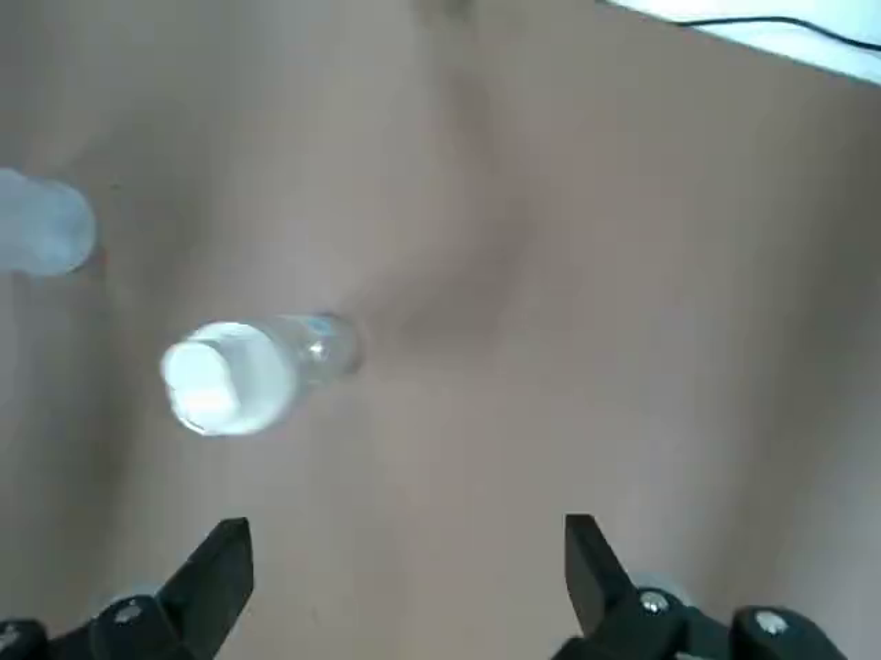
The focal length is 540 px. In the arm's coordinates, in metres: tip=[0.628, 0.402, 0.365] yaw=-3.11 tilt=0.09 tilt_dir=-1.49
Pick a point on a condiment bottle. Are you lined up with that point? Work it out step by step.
Condiment bottle: at (256, 369)
Going straight down, the gripper lands at: (436, 378)
Error right in the picture ≈ -0.102 m
Error up in the picture ≈ 0.028 m
Picture right, in the arm's axes = (cos(yaw), sin(yaw)) = (cos(-3.11), sin(-3.11)) = (-1.000, -0.032)
Picture up, in the arm's axes = (-sin(yaw), cos(yaw)) = (0.032, -1.000)
Move = error right × picture right + error up × picture up = -0.102 × (-1.000, -0.032) + 0.028 × (0.032, -1.000) = (0.103, -0.025) m
Goal = tip + move = (0.628, 0.402) + (0.103, -0.025) = (0.731, 0.377) m
Length of the move = √(0.103² + (-0.025)²) = 0.106 m
Lined up (within 0.02 m)? 0.106 ≥ 0.02, so no
